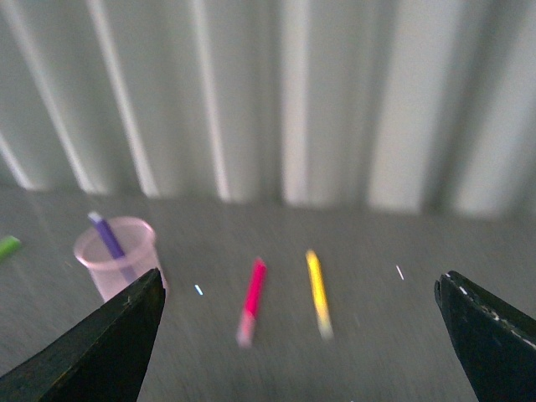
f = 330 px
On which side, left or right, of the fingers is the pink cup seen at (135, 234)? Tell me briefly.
Left, as far as I can tell.
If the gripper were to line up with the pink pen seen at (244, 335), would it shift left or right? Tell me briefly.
Pretty sure it's left.
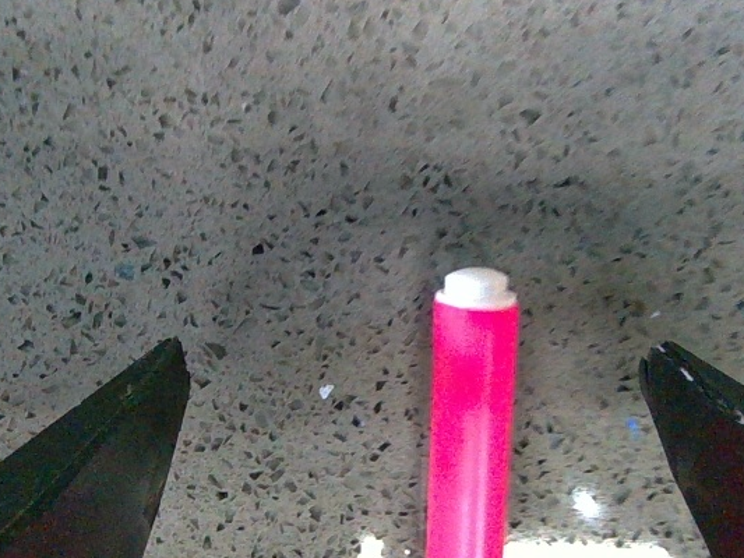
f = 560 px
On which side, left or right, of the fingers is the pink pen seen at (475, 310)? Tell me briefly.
Right, as far as I can tell.
